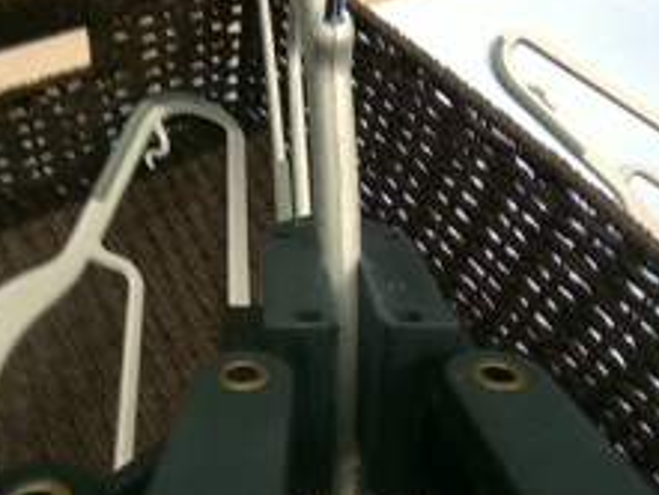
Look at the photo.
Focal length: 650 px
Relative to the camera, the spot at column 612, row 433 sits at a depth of 25.8cm.
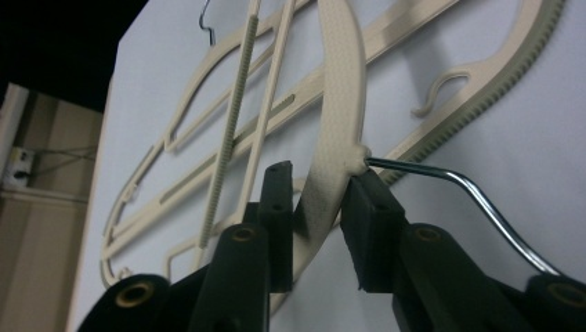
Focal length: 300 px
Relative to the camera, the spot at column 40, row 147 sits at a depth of 137.1cm.
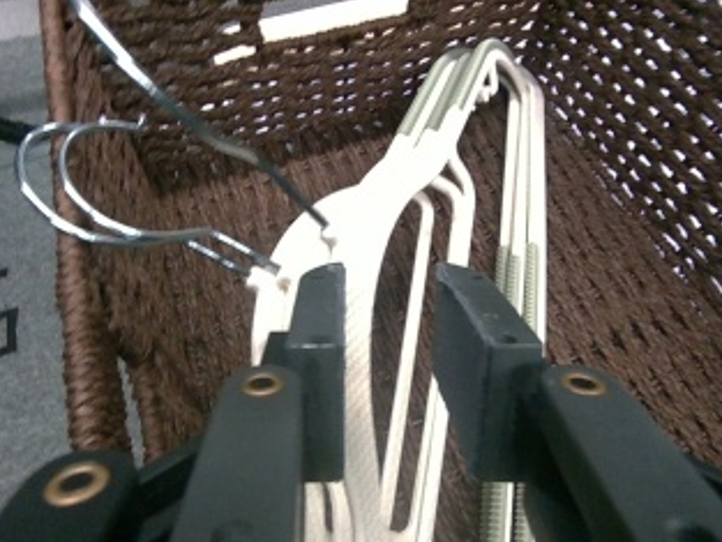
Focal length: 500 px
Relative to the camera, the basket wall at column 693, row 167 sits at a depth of 23.9cm.
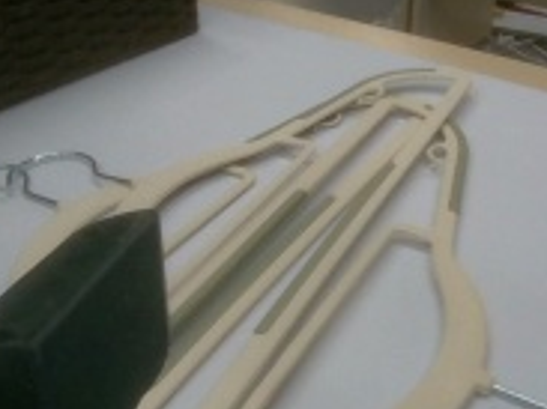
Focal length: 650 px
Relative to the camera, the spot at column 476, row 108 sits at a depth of 43.0cm.
